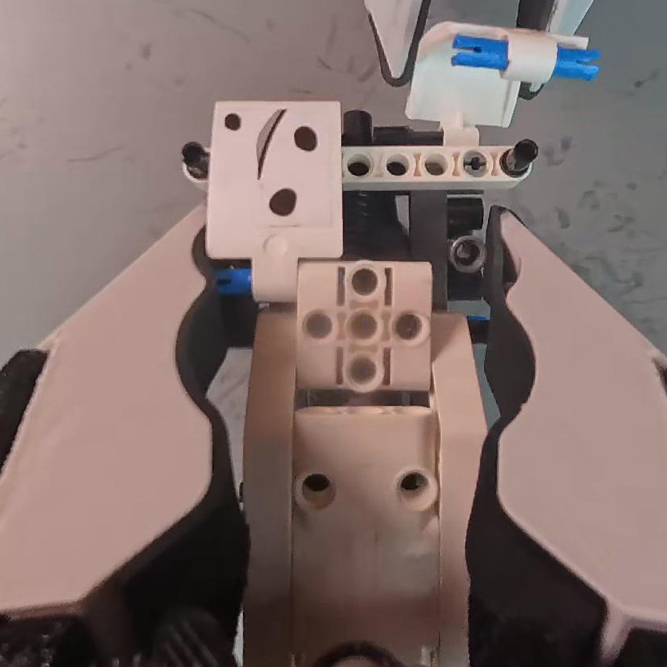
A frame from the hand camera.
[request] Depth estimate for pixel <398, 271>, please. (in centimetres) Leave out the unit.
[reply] 11.4
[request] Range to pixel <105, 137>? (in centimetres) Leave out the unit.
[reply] 18.9
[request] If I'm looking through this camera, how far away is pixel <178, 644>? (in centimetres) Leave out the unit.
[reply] 6.1
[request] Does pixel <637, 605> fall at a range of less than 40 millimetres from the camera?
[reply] No.
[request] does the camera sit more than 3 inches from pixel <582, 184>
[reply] Yes.
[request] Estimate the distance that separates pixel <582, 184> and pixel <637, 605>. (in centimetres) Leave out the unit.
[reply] 15.4
